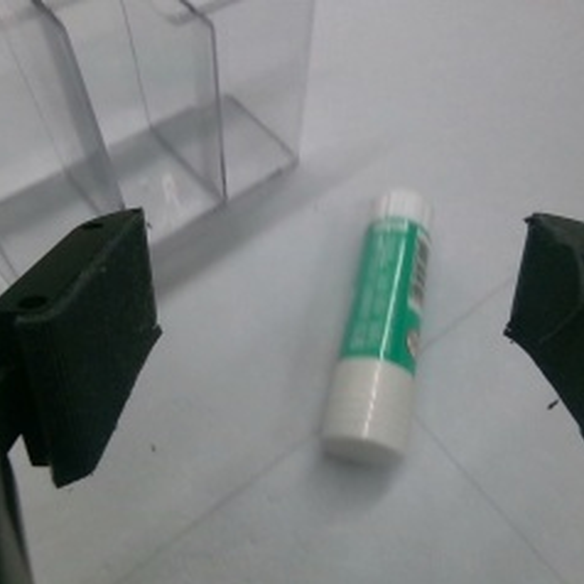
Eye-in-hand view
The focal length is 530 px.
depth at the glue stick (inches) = 6.0
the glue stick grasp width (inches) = 0.9
